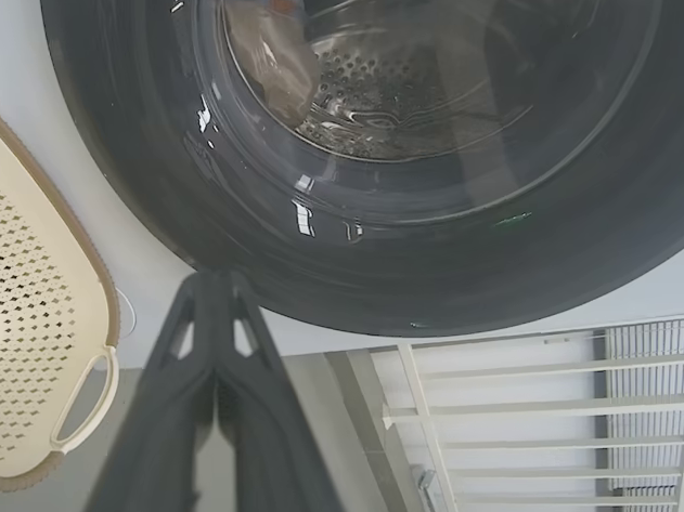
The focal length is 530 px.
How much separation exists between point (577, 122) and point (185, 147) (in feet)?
0.871

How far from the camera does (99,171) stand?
423mm

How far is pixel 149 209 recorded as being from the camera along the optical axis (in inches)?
15.63

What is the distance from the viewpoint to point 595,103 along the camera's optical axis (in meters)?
0.367

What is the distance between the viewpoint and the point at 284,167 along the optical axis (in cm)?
42.7

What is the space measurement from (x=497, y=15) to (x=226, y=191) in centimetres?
22.3

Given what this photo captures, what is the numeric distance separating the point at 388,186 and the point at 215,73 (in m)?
0.166

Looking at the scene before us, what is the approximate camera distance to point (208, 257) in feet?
1.369

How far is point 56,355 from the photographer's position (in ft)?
1.571

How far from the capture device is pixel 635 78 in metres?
0.349

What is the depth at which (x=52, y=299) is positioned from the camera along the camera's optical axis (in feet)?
1.608

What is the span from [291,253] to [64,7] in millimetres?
244

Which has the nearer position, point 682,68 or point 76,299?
point 682,68

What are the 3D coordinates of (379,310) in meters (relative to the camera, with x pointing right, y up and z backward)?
(0.028, -0.042, -0.443)

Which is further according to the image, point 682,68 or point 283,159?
point 283,159

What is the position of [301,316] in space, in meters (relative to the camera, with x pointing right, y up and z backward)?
(-0.034, -0.051, -0.453)

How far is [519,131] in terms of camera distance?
1.306 ft

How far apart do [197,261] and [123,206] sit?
0.095 metres

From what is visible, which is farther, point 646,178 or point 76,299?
point 76,299

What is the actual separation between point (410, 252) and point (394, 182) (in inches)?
2.31

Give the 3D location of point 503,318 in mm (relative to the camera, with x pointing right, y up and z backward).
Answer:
(112, -43, -415)
